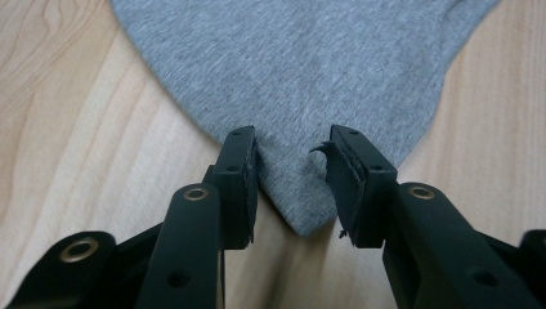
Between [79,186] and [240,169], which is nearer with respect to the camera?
[240,169]

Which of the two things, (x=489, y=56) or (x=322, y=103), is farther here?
(x=489, y=56)

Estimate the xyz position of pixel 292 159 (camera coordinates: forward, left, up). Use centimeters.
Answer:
(10.2, -0.8, -0.2)

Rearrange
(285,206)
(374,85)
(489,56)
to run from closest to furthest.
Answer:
1. (285,206)
2. (374,85)
3. (489,56)

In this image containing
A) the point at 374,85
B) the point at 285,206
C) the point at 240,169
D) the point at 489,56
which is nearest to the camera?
the point at 240,169

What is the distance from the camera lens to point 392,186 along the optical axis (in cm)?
7.4

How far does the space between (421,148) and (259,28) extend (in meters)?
0.09

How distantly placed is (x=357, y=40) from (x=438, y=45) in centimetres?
3.8

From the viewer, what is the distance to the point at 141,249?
2.41 inches

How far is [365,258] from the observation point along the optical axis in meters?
0.10

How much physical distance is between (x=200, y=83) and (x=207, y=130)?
2.0cm

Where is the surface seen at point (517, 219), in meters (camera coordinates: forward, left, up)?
(0.110, -0.098, -0.026)

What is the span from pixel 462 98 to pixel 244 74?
10.1 centimetres

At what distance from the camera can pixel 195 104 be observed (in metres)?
0.11

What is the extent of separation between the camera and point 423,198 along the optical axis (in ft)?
0.23

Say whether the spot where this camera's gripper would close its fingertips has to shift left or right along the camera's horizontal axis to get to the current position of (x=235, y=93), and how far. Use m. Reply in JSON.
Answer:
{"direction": "left", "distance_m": 0.025}

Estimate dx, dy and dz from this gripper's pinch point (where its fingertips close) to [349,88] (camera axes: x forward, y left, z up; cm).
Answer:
(0.2, -2.1, 3.4)

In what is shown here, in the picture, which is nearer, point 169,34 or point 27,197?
point 27,197

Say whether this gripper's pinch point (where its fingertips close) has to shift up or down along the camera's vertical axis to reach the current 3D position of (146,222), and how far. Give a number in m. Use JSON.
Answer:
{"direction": "down", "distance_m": 0.018}

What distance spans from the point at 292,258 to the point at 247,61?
0.08 meters

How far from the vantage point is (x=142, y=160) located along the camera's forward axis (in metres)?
0.11

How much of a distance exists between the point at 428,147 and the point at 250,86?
3.11 inches

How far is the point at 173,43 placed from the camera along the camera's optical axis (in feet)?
0.41

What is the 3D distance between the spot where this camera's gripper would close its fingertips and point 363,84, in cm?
4.5

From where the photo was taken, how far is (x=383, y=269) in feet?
0.33

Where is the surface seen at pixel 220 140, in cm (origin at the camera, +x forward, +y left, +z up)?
(10.6, 1.9, 0.5)

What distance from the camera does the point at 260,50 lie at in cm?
12.1
